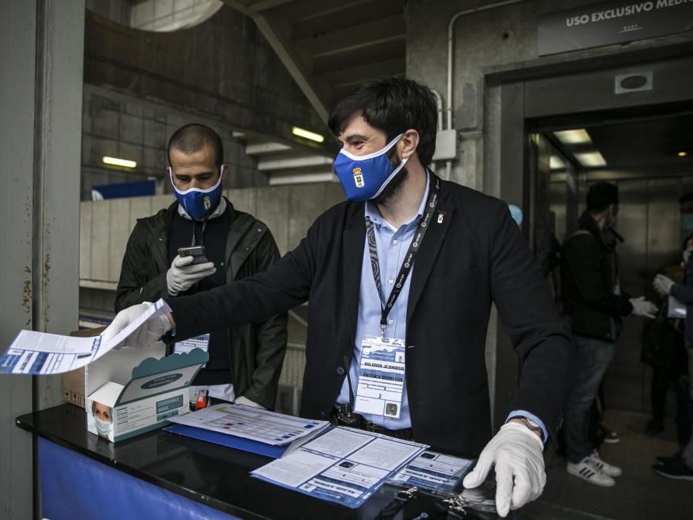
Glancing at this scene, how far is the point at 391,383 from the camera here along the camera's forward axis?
156cm

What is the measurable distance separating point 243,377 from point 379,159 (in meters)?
1.16

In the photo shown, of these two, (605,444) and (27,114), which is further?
(605,444)

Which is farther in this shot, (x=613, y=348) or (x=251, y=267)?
(x=613, y=348)

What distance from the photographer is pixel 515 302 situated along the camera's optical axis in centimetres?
152

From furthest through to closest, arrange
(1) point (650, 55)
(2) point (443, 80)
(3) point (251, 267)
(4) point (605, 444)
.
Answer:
(4) point (605, 444)
(2) point (443, 80)
(1) point (650, 55)
(3) point (251, 267)

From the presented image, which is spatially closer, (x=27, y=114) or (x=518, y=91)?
(x=27, y=114)

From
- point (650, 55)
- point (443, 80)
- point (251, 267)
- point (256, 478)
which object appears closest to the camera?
point (256, 478)

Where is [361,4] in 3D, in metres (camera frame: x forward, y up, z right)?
(5.18, 2.57, 0.15)

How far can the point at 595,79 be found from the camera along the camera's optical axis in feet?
10.8

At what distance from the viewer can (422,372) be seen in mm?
1567

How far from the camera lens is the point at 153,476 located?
3.70 feet

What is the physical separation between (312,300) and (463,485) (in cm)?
86

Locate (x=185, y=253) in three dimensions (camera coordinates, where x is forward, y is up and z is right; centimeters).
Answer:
(191, 2, -60)

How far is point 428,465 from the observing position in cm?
121

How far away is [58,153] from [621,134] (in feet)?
15.5

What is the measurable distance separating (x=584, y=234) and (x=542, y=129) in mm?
805

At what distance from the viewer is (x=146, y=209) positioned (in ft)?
22.2

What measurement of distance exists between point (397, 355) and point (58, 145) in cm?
128

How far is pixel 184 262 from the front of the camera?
1930 mm

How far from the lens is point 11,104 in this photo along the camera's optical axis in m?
1.53

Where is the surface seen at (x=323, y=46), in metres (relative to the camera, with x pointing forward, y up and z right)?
(6.18, 2.57, -0.28)

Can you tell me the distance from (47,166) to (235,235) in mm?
870
